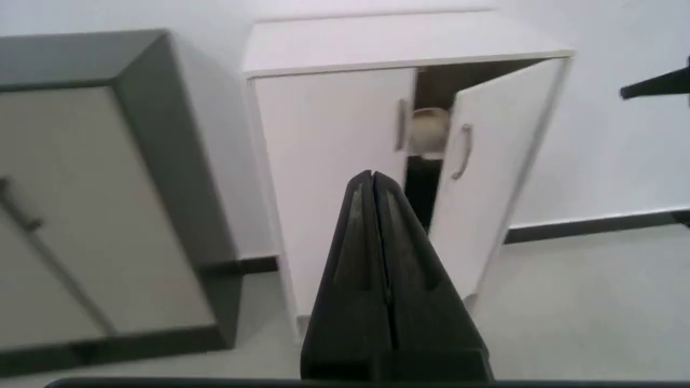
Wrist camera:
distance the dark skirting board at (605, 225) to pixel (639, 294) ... 9.9 in
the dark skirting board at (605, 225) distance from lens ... 47.3 in
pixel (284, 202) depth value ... 24.5 in
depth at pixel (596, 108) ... 35.9 in
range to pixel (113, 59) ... 20.7 in
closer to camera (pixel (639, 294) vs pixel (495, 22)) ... Pixel (495, 22)
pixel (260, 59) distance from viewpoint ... 20.0 in
